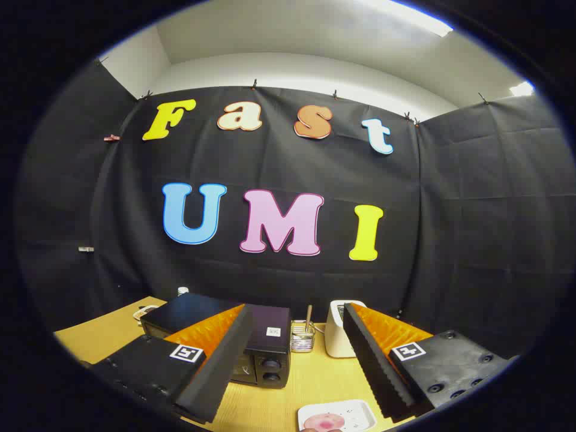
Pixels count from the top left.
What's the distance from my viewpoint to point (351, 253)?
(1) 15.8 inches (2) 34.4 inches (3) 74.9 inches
(2)
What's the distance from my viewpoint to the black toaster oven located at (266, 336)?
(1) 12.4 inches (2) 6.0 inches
(1)
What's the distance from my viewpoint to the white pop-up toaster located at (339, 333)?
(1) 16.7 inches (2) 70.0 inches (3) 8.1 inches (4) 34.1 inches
(1)
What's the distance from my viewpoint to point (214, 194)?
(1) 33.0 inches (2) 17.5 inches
(1)
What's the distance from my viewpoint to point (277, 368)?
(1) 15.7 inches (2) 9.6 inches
(2)
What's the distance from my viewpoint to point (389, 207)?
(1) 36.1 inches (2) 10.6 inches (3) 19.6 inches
(1)
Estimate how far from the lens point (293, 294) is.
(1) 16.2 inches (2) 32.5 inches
(2)
